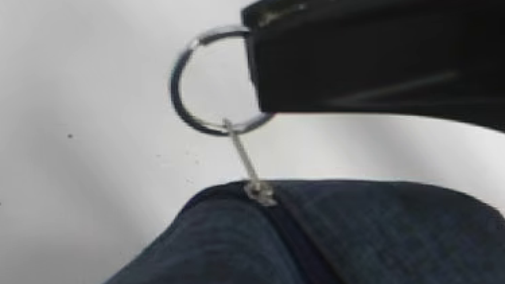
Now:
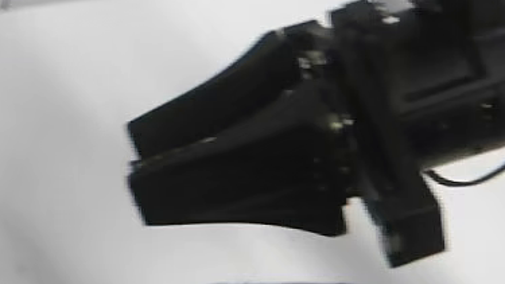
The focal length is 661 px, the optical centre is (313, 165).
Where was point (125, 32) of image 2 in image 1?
out of view
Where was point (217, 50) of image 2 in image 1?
out of view
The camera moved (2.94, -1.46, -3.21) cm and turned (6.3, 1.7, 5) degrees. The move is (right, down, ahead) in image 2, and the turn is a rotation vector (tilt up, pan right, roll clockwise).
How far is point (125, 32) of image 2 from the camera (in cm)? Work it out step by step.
In image 1: out of view, so can't triangulate
Depth by eye ≈ 48.5 cm
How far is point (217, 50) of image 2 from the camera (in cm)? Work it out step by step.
In image 1: out of view, so can't triangulate
Depth by eye ≈ 52.7 cm
